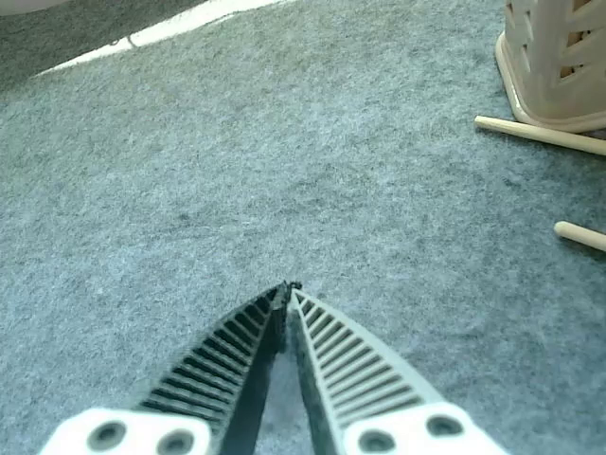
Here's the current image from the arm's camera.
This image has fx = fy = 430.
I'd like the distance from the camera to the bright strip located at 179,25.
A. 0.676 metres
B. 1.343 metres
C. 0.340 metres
C. 0.340 metres

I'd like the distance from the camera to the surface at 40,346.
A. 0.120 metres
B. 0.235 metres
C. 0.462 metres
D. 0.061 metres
B. 0.235 metres

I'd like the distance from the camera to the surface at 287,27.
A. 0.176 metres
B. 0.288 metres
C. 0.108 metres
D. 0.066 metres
B. 0.288 metres

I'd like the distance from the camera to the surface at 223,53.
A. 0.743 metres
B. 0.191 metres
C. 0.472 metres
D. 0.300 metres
D. 0.300 metres

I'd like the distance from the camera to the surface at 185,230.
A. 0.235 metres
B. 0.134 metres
A. 0.235 metres

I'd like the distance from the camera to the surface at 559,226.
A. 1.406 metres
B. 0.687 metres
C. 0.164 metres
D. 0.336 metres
C. 0.164 metres

